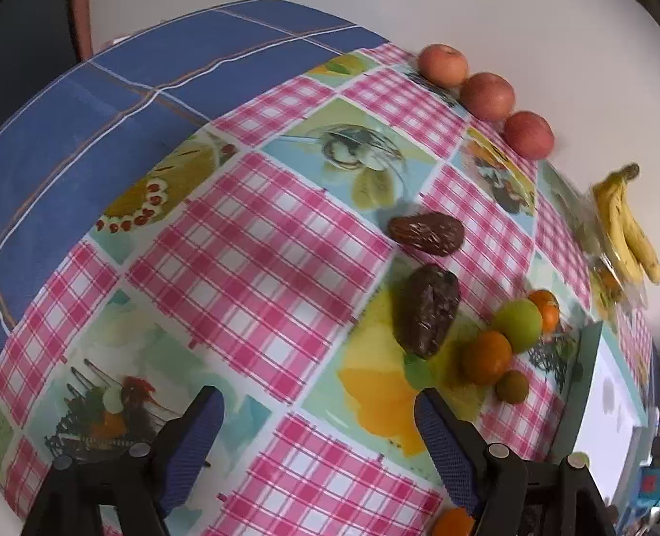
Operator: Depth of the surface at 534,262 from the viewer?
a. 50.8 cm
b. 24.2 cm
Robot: b. 24.2 cm
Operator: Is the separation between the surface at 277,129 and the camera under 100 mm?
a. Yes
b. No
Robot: b. No
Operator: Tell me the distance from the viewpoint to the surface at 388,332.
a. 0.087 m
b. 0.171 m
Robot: b. 0.171 m
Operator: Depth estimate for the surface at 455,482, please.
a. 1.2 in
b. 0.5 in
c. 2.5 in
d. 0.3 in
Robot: c. 2.5 in
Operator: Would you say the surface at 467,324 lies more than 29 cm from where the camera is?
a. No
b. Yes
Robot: a. No
